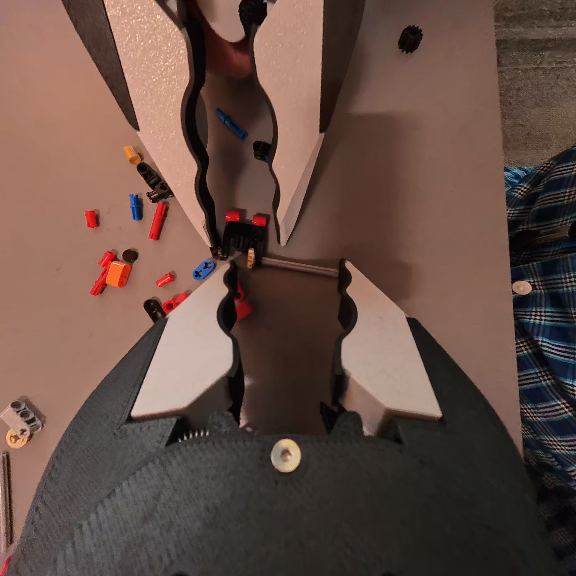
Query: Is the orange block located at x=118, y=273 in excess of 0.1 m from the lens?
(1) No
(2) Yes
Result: 2
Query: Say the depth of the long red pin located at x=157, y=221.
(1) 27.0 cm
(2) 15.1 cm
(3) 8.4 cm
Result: 2
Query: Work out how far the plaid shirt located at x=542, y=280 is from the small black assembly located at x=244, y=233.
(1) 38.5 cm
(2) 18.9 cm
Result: 2
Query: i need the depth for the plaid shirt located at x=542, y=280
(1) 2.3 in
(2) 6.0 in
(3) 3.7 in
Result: 2
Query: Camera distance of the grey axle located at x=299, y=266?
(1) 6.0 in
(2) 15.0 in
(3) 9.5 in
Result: 1
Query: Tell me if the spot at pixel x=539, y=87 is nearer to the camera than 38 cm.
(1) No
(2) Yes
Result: 1
